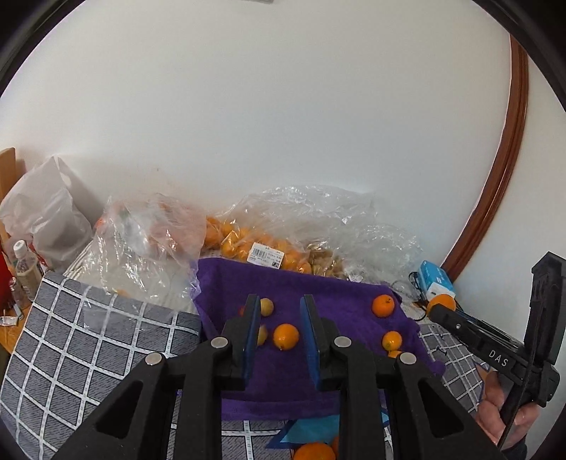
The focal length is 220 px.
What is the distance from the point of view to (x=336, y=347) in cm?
7.5

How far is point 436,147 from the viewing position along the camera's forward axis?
0.41 meters

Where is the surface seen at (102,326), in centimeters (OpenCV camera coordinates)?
(-20.4, 9.5, 17.5)

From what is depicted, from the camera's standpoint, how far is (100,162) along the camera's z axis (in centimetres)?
33.9

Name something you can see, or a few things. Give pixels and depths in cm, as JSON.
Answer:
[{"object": "small orange", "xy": [286, 336], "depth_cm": 23.8}]

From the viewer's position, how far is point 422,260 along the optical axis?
1.903 feet

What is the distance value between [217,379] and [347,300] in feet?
1.09

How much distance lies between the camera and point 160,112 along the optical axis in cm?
32.1

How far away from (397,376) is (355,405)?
0.03 meters

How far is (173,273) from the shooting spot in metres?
0.26

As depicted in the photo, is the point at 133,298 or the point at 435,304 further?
the point at 133,298

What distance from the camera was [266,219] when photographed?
400mm

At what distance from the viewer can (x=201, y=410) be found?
4.5 centimetres

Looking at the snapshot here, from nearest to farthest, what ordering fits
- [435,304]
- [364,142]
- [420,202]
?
1. [435,304]
2. [364,142]
3. [420,202]

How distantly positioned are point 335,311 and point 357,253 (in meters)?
0.15

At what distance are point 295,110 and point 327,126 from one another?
0.236ft

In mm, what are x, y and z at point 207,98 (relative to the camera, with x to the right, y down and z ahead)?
(-135, -275, 325)
